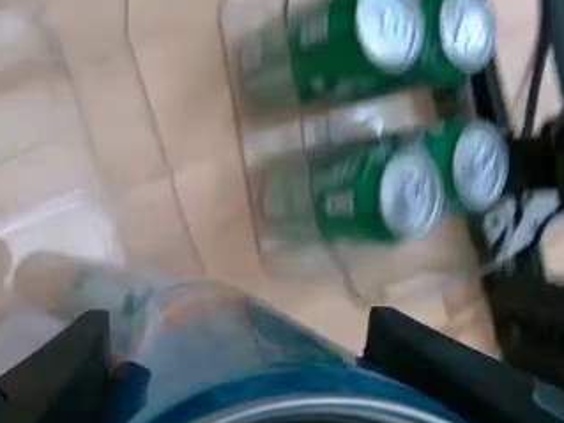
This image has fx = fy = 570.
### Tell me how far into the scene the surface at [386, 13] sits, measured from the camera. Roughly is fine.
Around 14 inches.

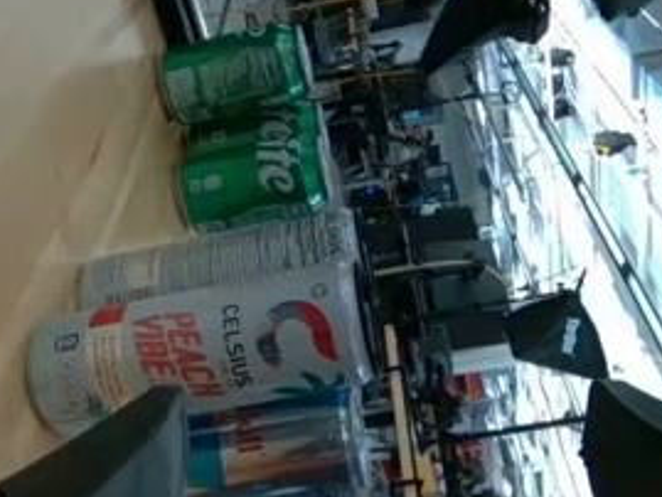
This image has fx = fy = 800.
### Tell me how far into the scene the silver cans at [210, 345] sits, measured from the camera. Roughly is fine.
Around 14 inches.

